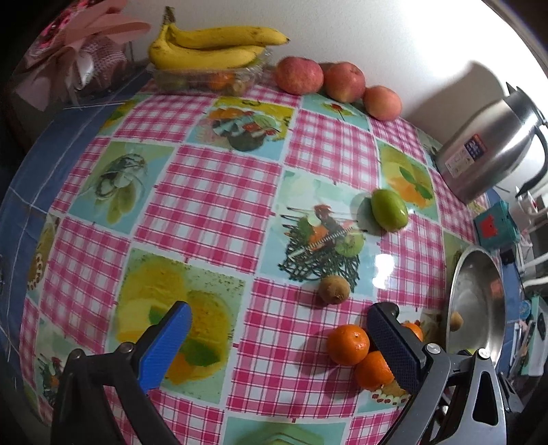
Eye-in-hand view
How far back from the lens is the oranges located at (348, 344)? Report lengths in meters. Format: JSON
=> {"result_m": 0.143}
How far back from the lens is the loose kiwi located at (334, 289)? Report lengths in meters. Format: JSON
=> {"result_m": 0.164}
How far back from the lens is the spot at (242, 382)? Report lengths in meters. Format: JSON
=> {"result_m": 0.145}
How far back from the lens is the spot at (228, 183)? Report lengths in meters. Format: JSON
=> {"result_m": 0.204}
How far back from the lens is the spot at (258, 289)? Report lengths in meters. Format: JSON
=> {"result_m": 0.176}
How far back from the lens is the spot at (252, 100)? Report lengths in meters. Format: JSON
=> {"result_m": 0.260}
